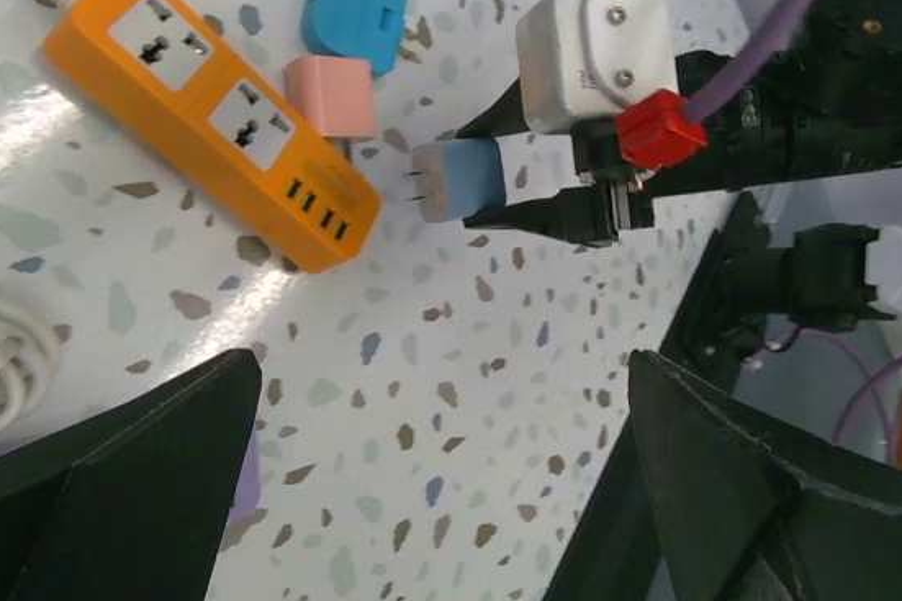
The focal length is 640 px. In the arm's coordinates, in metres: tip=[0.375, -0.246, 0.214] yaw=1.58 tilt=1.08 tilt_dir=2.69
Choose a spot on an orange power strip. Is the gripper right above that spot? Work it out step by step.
Orange power strip: pixel (128, 43)
Where the gripper would land: (182, 324)
Gap right in the picture: about -0.036 m
Gap up in the picture: about 0.115 m
Picture right, in the arm's axes = (cos(yaw), sin(yaw)) = (cos(1.58), sin(1.58)) = (-0.009, 1.000)
Picture up, in the arm's axes = (-sin(yaw), cos(yaw)) = (-1.000, -0.009)
Move = gap right * picture right + gap up * picture up = -0.036 * (-0.009, 1.000) + 0.115 * (-1.000, -0.009) = (-0.115, -0.037) m
New position = tip + move = (0.375, -0.246) + (-0.115, -0.037) = (0.260, -0.283) m
Length of the move = sqrt((-0.115)^2 + (-0.037)^2) = 0.121 m
Lined up (within 0.02 m)? 0.121 >= 0.02, so no
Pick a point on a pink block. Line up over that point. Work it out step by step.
Pink block: pixel (328, 87)
Where the gripper would land: (182, 324)
Gap right in the picture: about 0.060 m
Gap up in the picture: about 0.121 m
Picture right, in the arm's axes = (cos(yaw), sin(yaw)) = (cos(1.58), sin(1.58)) = (-0.009, 1.000)
Picture up, in the arm's axes = (-sin(yaw), cos(yaw)) = (-1.000, -0.009)
Move = gap right * picture right + gap up * picture up = 0.060 * (-0.009, 1.000) + 0.121 * (-1.000, -0.009) = (-0.122, 0.059) m
New position = tip + move = (0.375, -0.246) + (-0.122, 0.059) = (0.253, -0.187) m
Length of the move = sqrt((-0.122)^2 + 0.059^2) = 0.136 m
Lined up before moving (within 0.02 m)? 0.136 >= 0.02, so no
